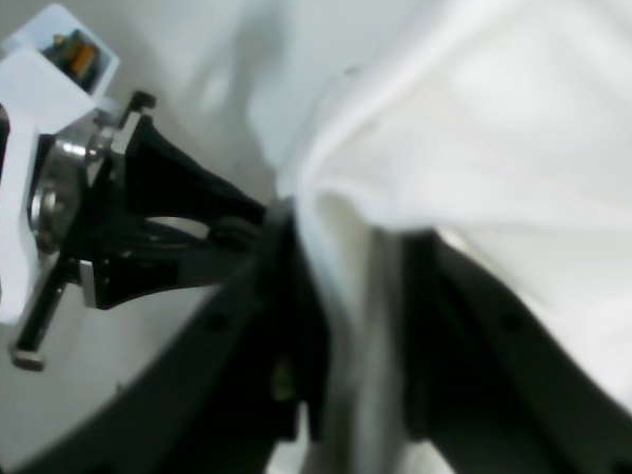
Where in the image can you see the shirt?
(616, 99)

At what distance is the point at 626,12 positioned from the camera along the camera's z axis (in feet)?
0.805

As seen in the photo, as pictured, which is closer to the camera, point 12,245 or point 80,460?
point 80,460

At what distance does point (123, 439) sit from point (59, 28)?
0.691 feet

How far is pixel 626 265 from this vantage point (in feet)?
0.690

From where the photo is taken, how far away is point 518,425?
6.5 centimetres

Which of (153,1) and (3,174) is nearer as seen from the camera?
(3,174)

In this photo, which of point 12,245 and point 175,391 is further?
point 12,245

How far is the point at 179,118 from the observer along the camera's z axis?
0.397 metres

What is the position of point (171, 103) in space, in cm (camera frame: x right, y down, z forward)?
(-9.6, -8.9, 40.4)

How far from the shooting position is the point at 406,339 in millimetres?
98

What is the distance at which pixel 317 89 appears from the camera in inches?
13.56

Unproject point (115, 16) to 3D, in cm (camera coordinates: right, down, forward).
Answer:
(-15.0, -16.6, 46.1)

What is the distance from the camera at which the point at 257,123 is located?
14.17 inches

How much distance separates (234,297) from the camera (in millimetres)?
91

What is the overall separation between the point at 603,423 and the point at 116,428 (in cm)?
5.5

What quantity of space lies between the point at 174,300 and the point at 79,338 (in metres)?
0.080

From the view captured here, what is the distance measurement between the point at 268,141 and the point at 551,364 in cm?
29.5
